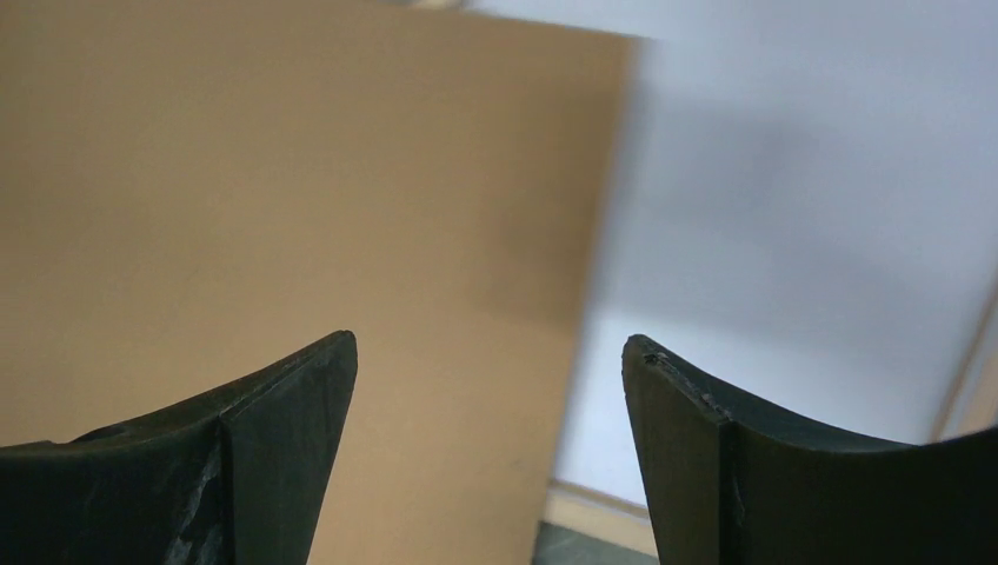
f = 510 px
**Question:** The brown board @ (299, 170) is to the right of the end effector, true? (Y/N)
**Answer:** N.

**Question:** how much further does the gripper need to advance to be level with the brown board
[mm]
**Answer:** Roughly 140 millimetres.

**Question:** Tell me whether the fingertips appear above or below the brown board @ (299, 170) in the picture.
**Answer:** Below.

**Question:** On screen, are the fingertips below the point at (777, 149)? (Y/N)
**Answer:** Y.

